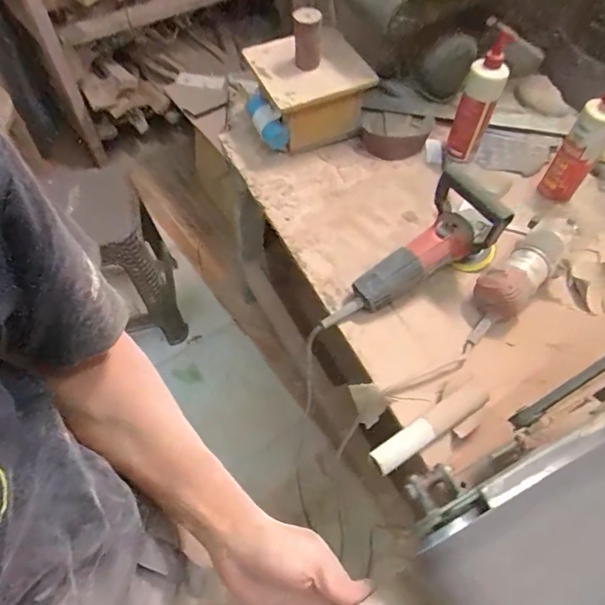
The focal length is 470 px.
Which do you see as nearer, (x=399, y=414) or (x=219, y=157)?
(x=399, y=414)

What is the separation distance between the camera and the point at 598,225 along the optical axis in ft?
2.771

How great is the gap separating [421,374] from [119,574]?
0.470m

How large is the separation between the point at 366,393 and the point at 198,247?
1095 mm

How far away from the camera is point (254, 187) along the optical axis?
88.6cm

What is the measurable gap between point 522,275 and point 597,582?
0.482m

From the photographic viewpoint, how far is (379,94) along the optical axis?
101.6 cm

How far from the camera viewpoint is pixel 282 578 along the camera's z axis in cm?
37.2

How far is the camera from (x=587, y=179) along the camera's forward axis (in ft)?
2.996

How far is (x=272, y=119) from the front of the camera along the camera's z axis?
88.0 cm

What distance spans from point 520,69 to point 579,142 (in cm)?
35.9

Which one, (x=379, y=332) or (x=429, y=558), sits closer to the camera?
(x=429, y=558)

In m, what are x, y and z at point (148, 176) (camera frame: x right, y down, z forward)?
(-0.597, -0.490, 1.806)

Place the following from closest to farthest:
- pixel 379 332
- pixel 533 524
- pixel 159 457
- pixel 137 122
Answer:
pixel 533 524 → pixel 159 457 → pixel 379 332 → pixel 137 122

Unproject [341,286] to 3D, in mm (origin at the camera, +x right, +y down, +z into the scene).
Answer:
(64, -27, 773)

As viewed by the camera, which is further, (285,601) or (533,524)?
(285,601)

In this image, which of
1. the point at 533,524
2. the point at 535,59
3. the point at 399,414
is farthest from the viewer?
the point at 535,59

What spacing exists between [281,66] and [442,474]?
2.471ft

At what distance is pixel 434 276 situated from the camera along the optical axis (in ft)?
2.564

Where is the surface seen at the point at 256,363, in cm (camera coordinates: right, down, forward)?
(-14.4, 19.0, 145.2)

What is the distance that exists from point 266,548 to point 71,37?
5.163 ft

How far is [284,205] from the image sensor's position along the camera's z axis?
2.825 ft

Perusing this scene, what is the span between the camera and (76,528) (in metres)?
0.303
